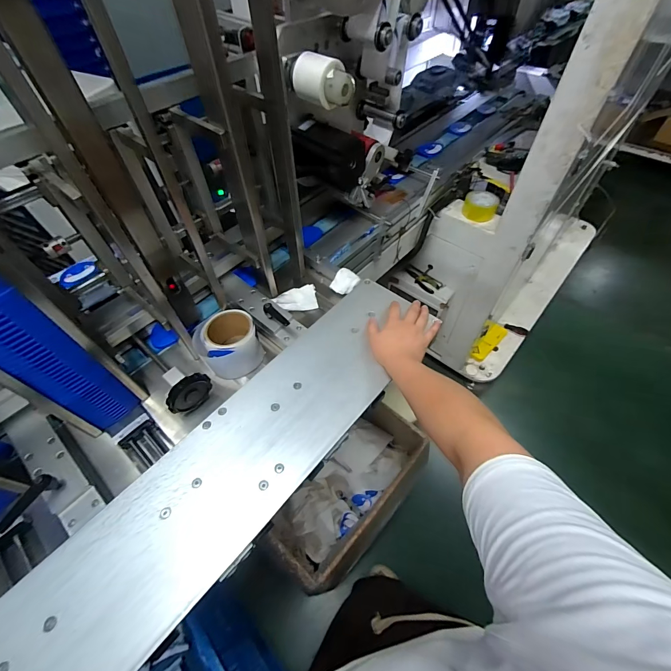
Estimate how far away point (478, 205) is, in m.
1.01
